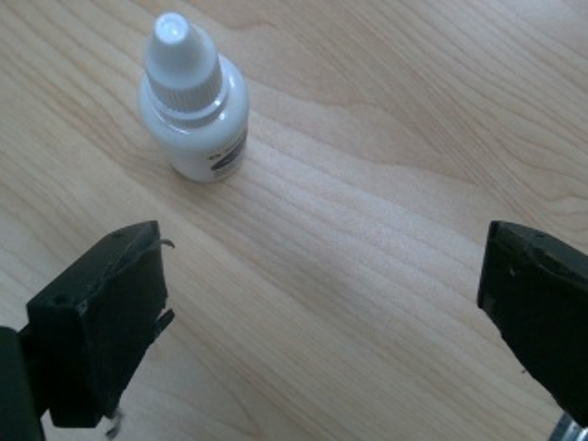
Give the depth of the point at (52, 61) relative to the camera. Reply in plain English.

Along the camera's viewing axis, the point at (52, 61) is 15.1 cm out.

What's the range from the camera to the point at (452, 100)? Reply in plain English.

In camera coordinates, the point at (452, 100) has a depth of 17.1 cm.

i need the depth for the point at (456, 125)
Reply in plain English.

Along the camera's viewing axis, the point at (456, 125) is 17.0 cm out.

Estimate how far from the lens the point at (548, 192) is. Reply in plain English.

The point at (548, 192) appears at a camera distance of 17.4 cm.

